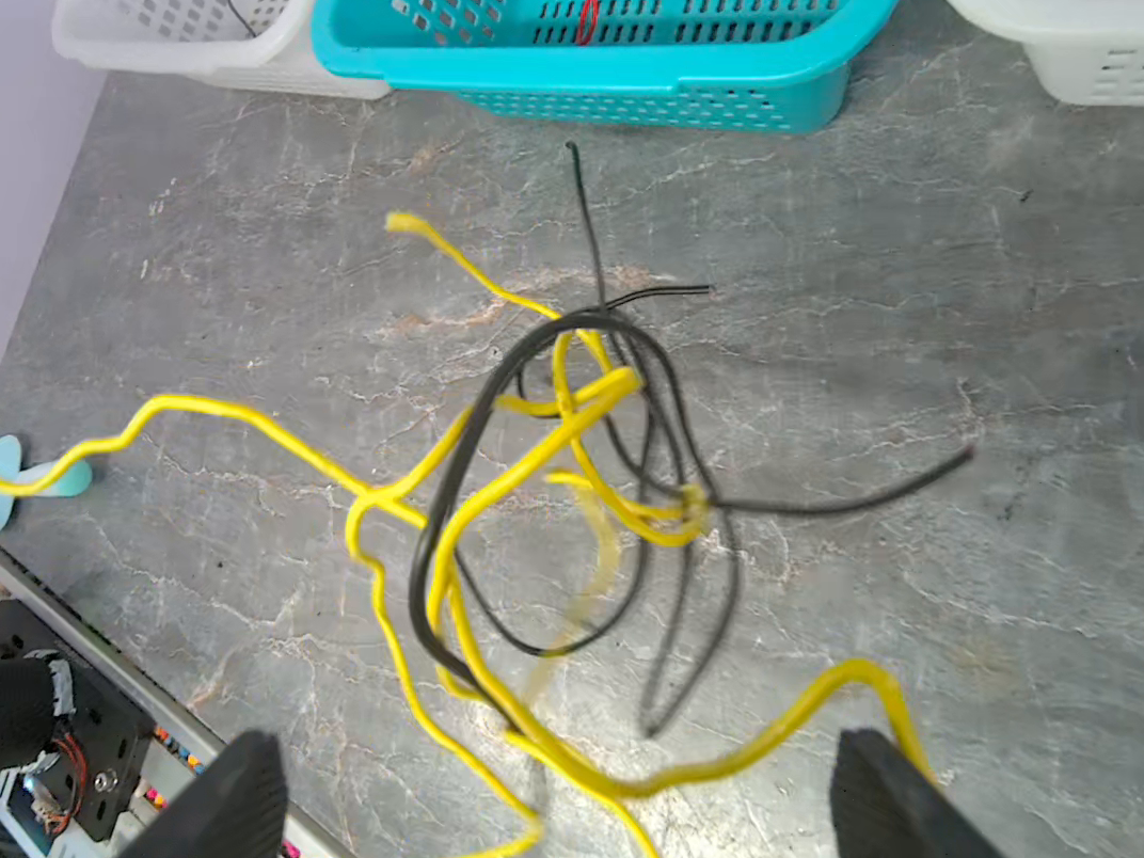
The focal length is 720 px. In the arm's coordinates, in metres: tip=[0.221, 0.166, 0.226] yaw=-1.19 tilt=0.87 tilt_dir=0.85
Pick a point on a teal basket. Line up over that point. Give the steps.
Teal basket: at (450, 0)
Where the gripper would land: (809, 646)
Offset right in the picture ≈ -0.150 m
Offset up in the picture ≈ 0.308 m
Picture right, in the arm's axes = (cos(yaw), sin(yaw)) = (cos(-1.19), sin(-1.19)) = (0.372, -0.928)
Picture up, in the arm's axes = (-sin(yaw), cos(yaw)) = (0.928, 0.372)
Move = offset right × picture right + offset up × picture up = -0.150 × (0.372, -0.928) + 0.308 × (0.928, 0.372) = (0.230, 0.254) m
New position = tip + move = (0.221, 0.166) + (0.230, 0.254) = (0.451, 0.420) m
Length of the move = √(0.230² + 0.254²) = 0.343 m
Already lined up (within 0.02 m)? 0.343 ≥ 0.02, so no
